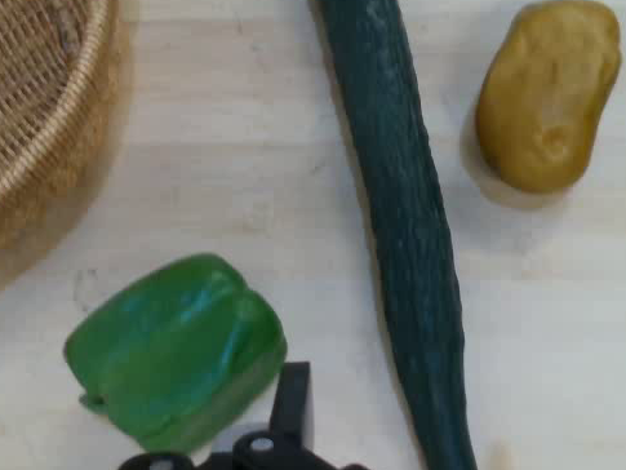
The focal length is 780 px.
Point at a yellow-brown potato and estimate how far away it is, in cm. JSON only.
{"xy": [551, 75], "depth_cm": 34.2}
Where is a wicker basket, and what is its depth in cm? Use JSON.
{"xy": [18, 10], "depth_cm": 43.0}
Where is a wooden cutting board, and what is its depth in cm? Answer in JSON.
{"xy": [595, 282], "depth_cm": 37.0}
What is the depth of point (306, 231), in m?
0.391
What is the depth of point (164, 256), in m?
0.395
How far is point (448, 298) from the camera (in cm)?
35.0
